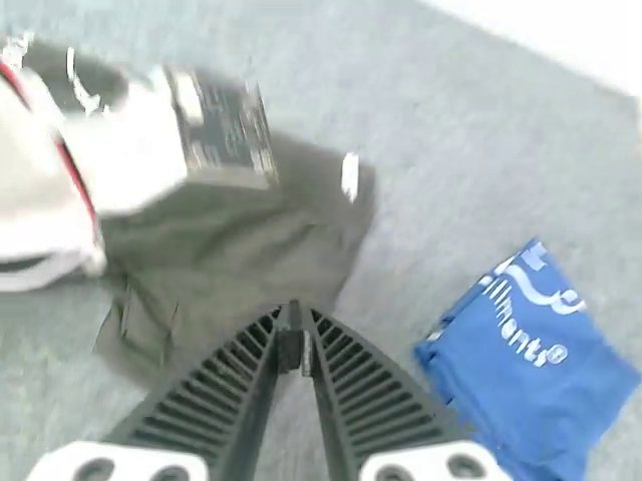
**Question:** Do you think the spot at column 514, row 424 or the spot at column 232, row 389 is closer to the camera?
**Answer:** spot at column 232, row 389

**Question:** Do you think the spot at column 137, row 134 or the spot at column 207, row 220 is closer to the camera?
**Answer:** spot at column 137, row 134

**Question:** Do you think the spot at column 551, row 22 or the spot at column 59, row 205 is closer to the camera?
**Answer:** spot at column 59, row 205

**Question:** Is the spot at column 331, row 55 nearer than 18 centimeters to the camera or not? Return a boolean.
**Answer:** False

